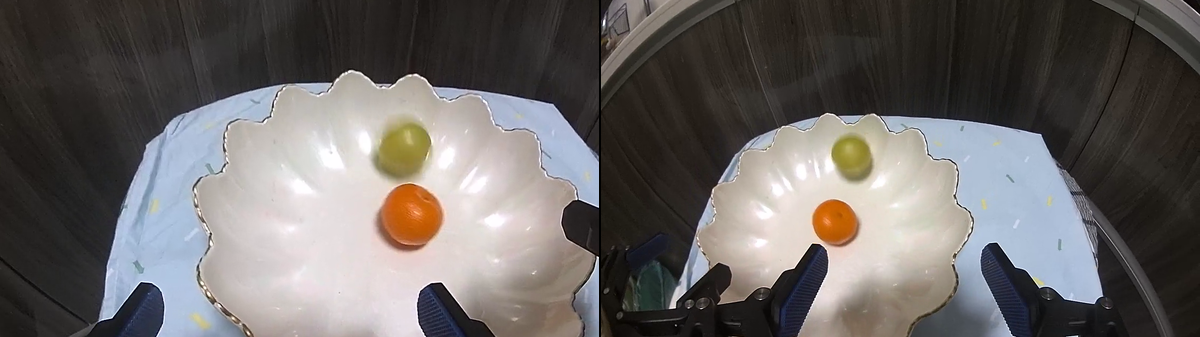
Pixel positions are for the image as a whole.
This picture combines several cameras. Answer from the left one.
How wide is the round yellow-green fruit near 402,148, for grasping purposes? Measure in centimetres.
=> I'd say 4.3 cm.
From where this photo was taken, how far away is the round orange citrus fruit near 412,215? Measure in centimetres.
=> The depth is 21.4 cm.
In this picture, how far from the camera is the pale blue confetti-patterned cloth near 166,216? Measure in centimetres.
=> Its depth is about 26.7 cm.
